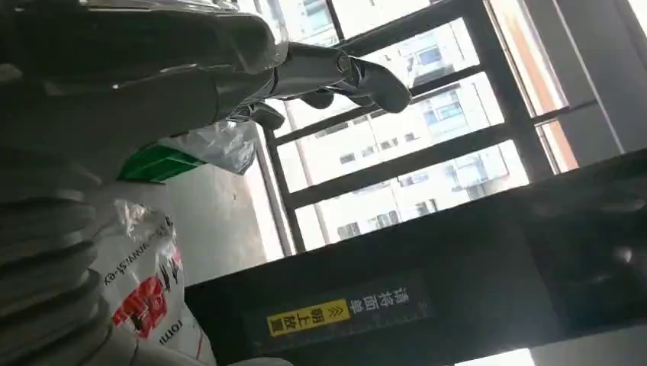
Query: Give me the range from the camera to the surface at (x=507, y=300).
Result: 306 mm
Query: What's the distance between the surface at (x=309, y=271) and the surface at (x=362, y=339)?
Result: 86 mm
Query: Please give distance of the surface at (x=513, y=228) from the surface at (x=368, y=269).
Result: 143 mm
Query: camera to the surface at (x=362, y=339) distance pls
Result: 326 mm
